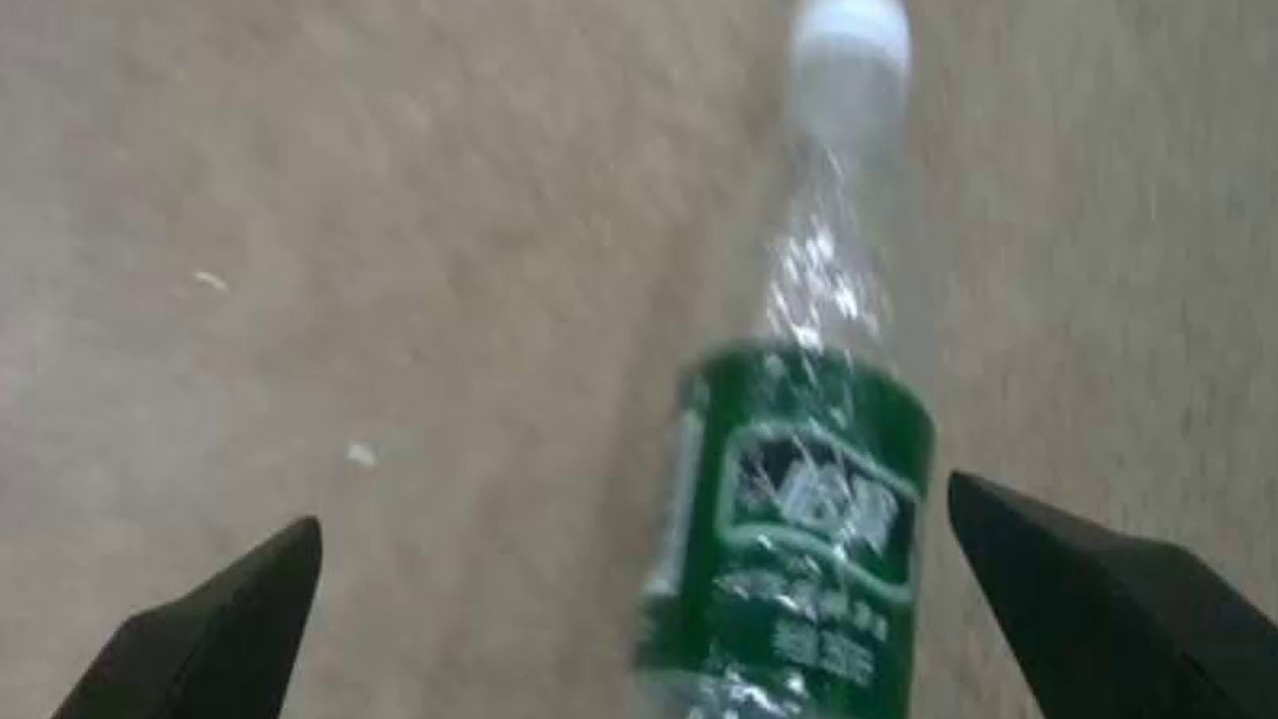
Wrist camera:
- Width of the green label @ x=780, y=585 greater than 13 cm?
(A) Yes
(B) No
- B
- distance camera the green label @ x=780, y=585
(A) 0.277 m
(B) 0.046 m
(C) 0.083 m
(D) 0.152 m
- D
